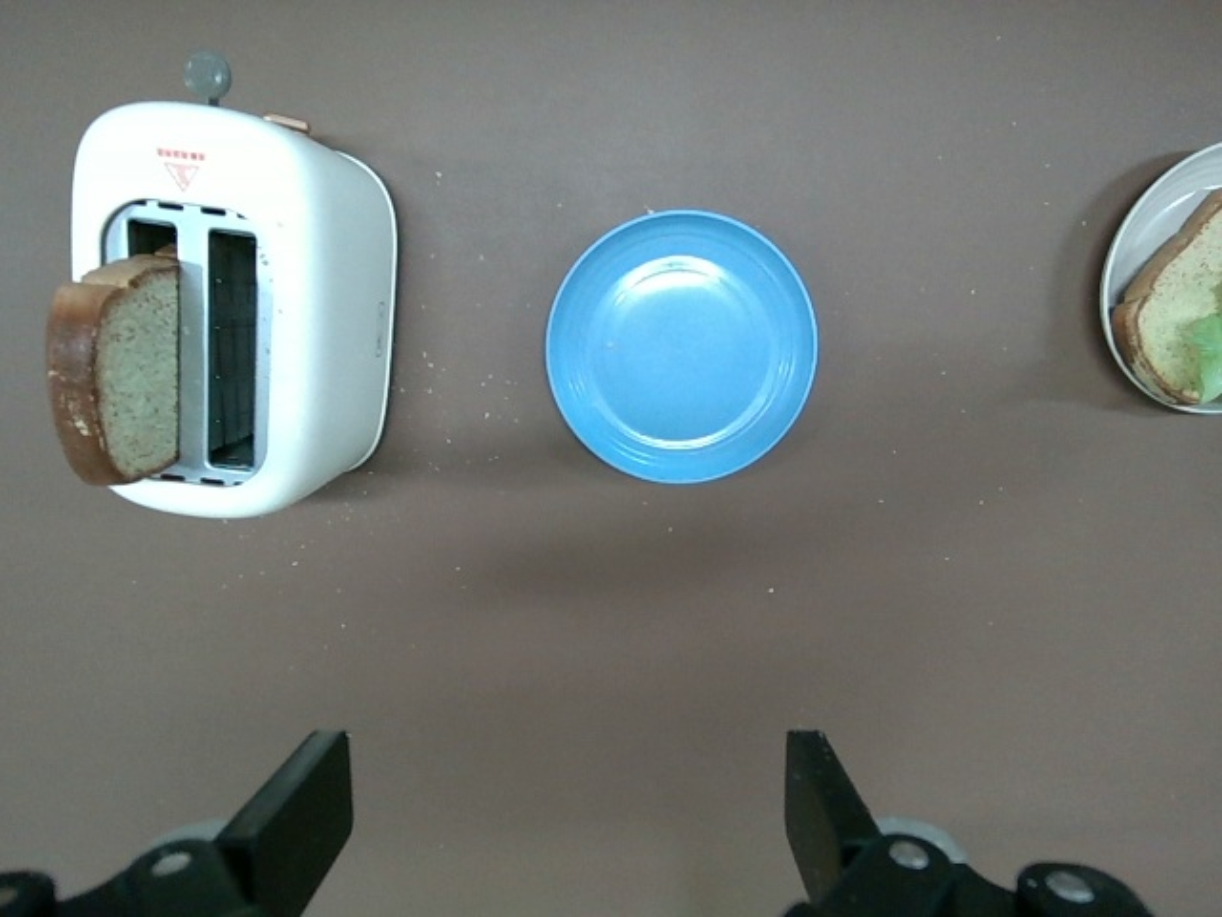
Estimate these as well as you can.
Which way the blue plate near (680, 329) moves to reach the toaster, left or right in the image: left.
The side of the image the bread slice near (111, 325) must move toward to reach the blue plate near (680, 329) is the right.
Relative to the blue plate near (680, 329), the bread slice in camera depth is closer.
